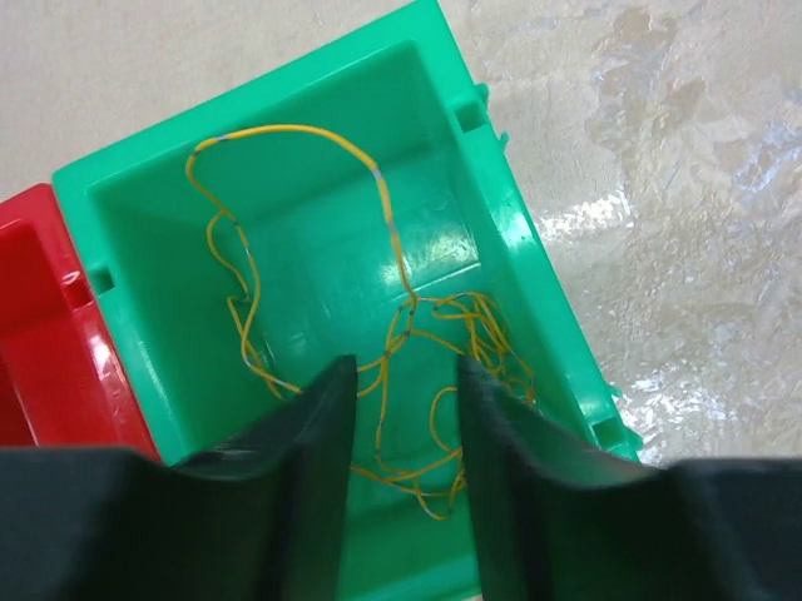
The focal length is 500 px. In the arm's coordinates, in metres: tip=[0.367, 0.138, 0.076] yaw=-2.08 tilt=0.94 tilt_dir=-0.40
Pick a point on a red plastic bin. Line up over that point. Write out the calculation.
Red plastic bin: at (65, 391)
Where the gripper would land: (427, 358)
Offset right in the picture ≈ -0.166 m
Offset up in the picture ≈ -0.017 m
Picture right, in the arm's axes = (cos(yaw), sin(yaw)) = (cos(-2.08), sin(-2.08)) = (-0.487, -0.873)
Picture up, in the arm's axes = (-sin(yaw), cos(yaw)) = (0.873, -0.487)
Move = offset right × picture right + offset up × picture up = -0.166 × (-0.487, -0.873) + (-0.017) × (0.873, -0.487) = (0.066, 0.153) m
Goal = tip + move = (0.367, 0.138) + (0.066, 0.153) = (0.433, 0.291) m
Distance to move = √(0.066² + 0.153²) = 0.167 m
Already lined up (within 0.02 m)? 0.167 ≥ 0.02, so no
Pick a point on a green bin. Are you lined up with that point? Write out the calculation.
Green bin: at (391, 87)
Where the gripper would land: (427, 358)
Offset right in the picture ≈ -0.003 m
Offset up in the picture ≈ 0.082 m
Picture right, in the arm's axes = (cos(yaw), sin(yaw)) = (cos(-2.08), sin(-2.08)) = (-0.487, -0.873)
Picture up, in the arm's axes = (-sin(yaw), cos(yaw)) = (0.873, -0.487)
Move = offset right × picture right + offset up × picture up = -0.003 × (-0.487, -0.873) + 0.082 × (0.873, -0.487) = (0.073, -0.037) m
Goal = tip + move = (0.367, 0.138) + (0.073, -0.037) = (0.440, 0.101) m
Distance to move = √(0.073² + (-0.037)²) = 0.082 m
Lined up (within 0.02 m)? 0.082 ≥ 0.02, so no
